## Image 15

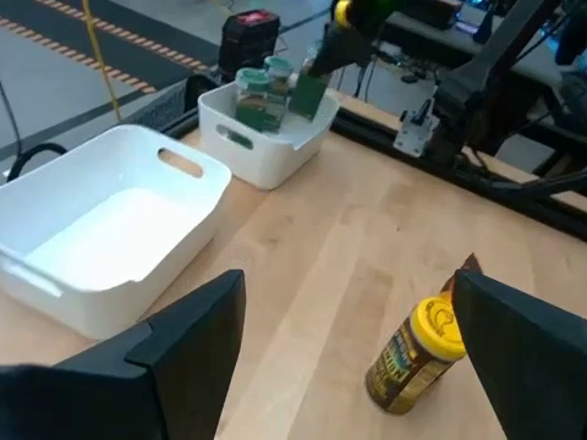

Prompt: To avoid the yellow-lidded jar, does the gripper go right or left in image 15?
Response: Left

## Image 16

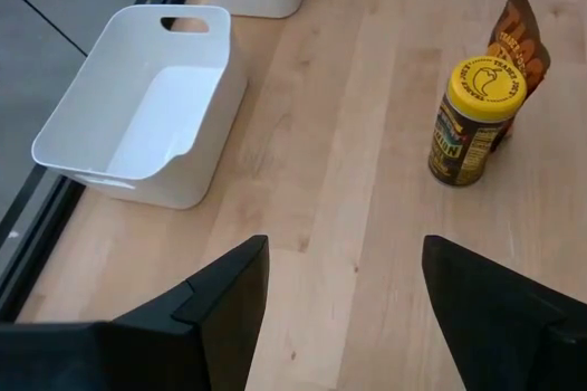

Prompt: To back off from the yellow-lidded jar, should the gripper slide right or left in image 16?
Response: Left

